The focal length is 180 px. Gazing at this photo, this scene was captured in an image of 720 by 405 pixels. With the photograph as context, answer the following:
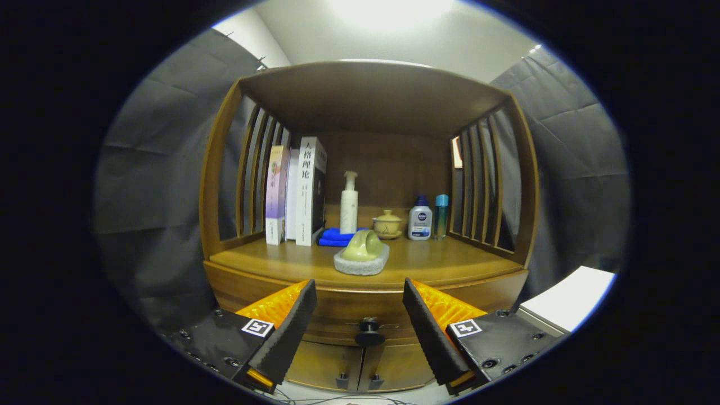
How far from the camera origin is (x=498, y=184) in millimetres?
303

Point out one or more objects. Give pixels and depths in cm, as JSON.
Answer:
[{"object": "pump bottle", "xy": [349, 204], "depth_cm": 44.9}, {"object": "lidded cup", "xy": [388, 223], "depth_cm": 46.1}, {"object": "blue cloth", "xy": [334, 236], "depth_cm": 39.1}, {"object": "wooden cabinet", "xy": [365, 169], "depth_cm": 55.1}]

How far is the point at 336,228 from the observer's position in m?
0.547

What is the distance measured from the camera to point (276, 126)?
42.4 cm

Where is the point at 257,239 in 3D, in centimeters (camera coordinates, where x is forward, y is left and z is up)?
(37.1, 24.6, -8.0)

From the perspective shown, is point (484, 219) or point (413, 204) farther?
point (413, 204)

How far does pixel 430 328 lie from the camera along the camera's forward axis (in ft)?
0.248

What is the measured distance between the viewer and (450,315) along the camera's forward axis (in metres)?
0.083

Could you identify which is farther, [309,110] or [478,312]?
[309,110]

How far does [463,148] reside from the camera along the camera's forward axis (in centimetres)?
43.8

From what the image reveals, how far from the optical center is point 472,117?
1.134ft

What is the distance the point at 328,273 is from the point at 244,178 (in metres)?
0.280

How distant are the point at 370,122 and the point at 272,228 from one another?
0.405m

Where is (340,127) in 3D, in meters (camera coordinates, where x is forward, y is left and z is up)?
(0.510, 0.073, 0.288)

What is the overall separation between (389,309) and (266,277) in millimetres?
168

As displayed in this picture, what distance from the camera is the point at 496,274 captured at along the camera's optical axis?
0.214 m

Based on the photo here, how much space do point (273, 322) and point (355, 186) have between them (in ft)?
1.644

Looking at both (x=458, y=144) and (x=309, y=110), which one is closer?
(x=309, y=110)
